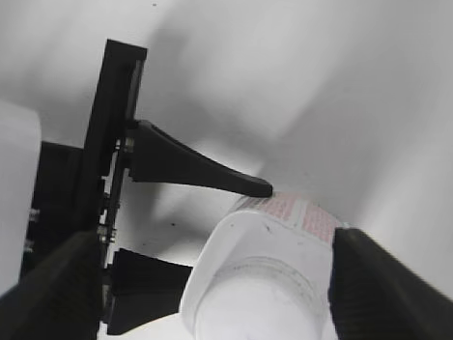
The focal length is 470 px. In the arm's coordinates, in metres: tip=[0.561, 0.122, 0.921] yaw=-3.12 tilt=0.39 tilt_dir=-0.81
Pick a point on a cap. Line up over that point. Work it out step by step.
Cap: at (254, 333)
Where the gripper would land: (252, 218)
Gap right in the picture ~ 0.006 m
Gap up in the picture ~ -0.027 m
Picture right, in the arm's axes = (cos(yaw), sin(yaw)) = (cos(-3.12), sin(-3.12)) = (-1.000, -0.022)
Picture up, in the arm's axes = (-sin(yaw), cos(yaw)) = (0.022, -1.000)
Move = gap right * picture right + gap up * picture up = 0.006 * (-1.000, -0.022) + (-0.027) * (0.022, -1.000) = (-0.007, 0.027) m
New position = tip + move = (0.561, 0.122) + (-0.007, 0.027) = (0.554, 0.149) m
Distance to move = sqrt((-0.007)**2 + 0.027**2) = 0.028 m
Already lined up (within 0.02 m)? 0.028 >= 0.02, so no
